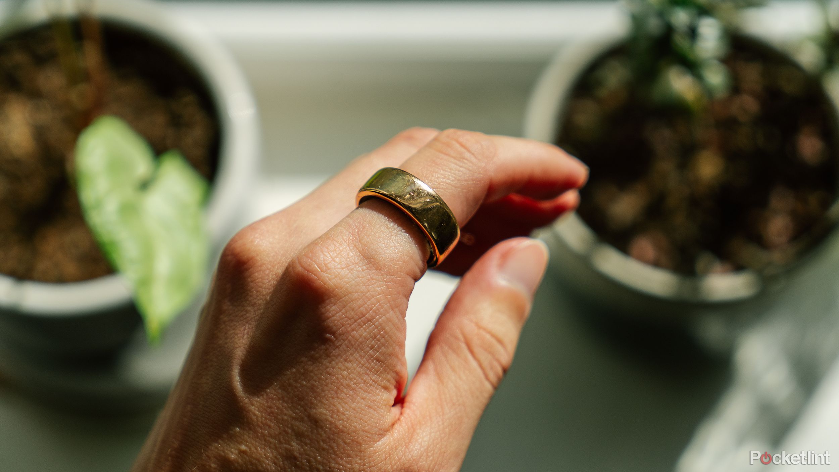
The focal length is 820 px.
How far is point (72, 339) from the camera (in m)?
0.224
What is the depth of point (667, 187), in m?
0.255
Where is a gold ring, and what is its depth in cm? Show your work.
Position in the image: (416, 208)
Edge pixels: (376, 171), (455, 243)
Size in the image = √((455 − 376)² + (243 − 171)²) = 107 px
Real size ≈ 2.3 cm
Depth = focal length × real size ÷ size in the image = 820 × 2.3 ÷ 107 = 17.6 cm
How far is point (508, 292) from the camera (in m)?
0.196
